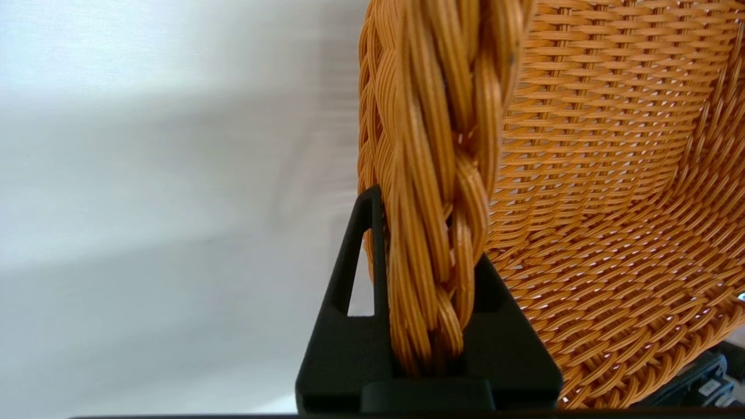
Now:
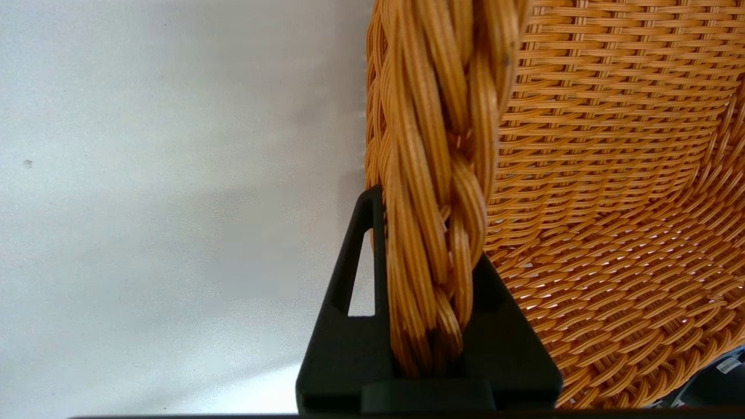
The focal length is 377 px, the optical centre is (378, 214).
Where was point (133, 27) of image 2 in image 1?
[269, 153]
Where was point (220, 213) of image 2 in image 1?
[308, 276]
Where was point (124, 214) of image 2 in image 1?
[245, 280]
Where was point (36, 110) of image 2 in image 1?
[205, 210]
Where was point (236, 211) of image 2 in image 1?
[318, 274]
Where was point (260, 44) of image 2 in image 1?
[341, 156]
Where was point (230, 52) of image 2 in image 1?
[323, 163]
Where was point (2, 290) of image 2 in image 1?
[157, 346]
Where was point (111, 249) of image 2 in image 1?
[232, 309]
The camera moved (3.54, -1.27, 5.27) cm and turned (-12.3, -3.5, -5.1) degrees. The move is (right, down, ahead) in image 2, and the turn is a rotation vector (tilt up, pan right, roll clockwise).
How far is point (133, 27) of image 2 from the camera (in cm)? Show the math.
In image 1: (269, 153)
Lens distortion: small
Corrected for the turn = (269, 153) rotated by (12.3, 3.5, 5.1) degrees = (297, 58)
Shift in x = 297 − 133 = 164 px
Pixels from centre = 297 − 378 = -81 px
Depth = (focal length × move right − pixels from centre × move ahead) / shift = (377 × 3.54 − (-81) × 5.27) / 164 = (1334.58 − (-426.87)) / 164 = 1761.45 / 164 = 10.7 cm
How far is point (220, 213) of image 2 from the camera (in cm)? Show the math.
In image 1: (308, 276)
Lens distortion: small
Corrected for the turn = (308, 276) rotated by (12.3, 3.5, 5.1) degrees = (331, 189)
Shift in x = 331 − 220 = 111 px
Pixels from centre = 331 − 378 = -47 px
Depth = (focal length × move right − pixels from centre × move ahead) / shift = (377 × 3.54 − (-47) × 5.27) / 111 = (1334.58 − (-247.69)) / 111 = 1582.27 / 111 = 14.3 cm
